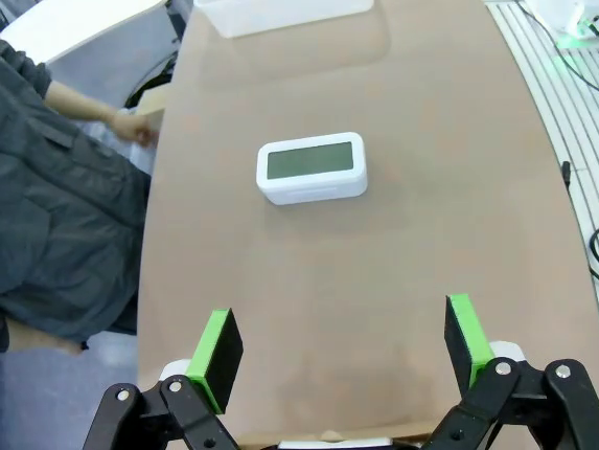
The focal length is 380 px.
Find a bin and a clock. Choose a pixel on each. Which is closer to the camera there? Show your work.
Bin: pixel (289, 4), depth ≈ 58.7 cm
Clock: pixel (312, 169), depth ≈ 46.1 cm
Compare the depths: 46.1 < 58.7
Closer to the camera: clock
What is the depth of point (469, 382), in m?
0.101
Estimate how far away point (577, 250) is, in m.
0.411
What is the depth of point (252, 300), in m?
0.452
